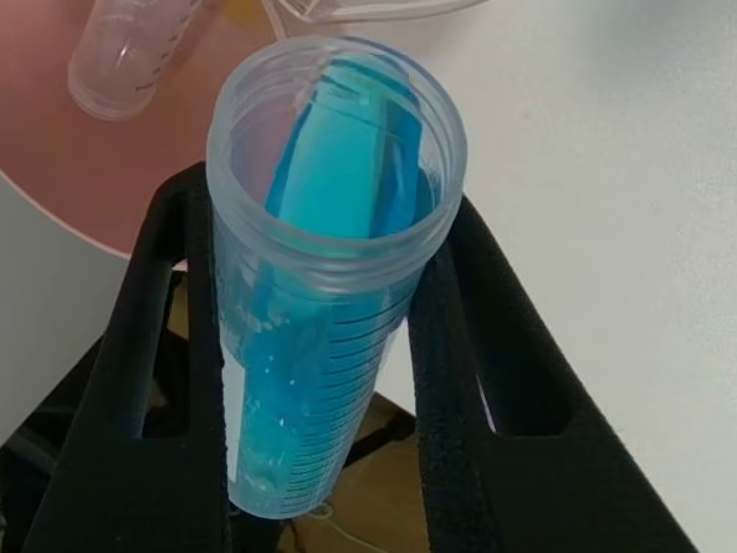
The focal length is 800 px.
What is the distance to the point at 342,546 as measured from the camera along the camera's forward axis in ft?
8.293

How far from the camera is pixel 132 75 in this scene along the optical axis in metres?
0.251

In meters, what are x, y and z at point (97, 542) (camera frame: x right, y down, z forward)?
(-0.024, 0.023, 0.069)

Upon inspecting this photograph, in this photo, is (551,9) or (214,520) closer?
(214,520)

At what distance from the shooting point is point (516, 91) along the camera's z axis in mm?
251

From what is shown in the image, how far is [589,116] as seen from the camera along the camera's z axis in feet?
0.809

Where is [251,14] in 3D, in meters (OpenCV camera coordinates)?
(-0.038, -0.086, 0.255)

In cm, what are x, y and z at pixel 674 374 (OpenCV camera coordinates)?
(10.4, 3.3, 30.0)

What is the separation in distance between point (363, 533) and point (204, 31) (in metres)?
2.295

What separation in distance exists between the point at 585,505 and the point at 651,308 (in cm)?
22.2

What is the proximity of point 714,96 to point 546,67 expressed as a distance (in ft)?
0.145

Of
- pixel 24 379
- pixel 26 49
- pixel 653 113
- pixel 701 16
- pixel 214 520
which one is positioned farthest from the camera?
pixel 24 379

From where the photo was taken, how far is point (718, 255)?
0.853 ft

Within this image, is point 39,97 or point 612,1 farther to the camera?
point 39,97

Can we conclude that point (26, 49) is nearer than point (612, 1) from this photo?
No

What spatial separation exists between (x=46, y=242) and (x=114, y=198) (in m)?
0.340

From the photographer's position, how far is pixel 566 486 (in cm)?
7.7

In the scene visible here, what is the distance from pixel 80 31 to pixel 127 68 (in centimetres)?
3.9

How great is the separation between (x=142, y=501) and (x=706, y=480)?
0.299 metres

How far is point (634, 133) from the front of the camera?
0.801 ft

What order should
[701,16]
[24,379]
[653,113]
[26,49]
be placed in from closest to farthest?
[701,16] < [653,113] < [26,49] < [24,379]

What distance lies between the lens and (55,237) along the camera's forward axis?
0.583 metres

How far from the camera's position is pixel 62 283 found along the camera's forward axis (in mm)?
638
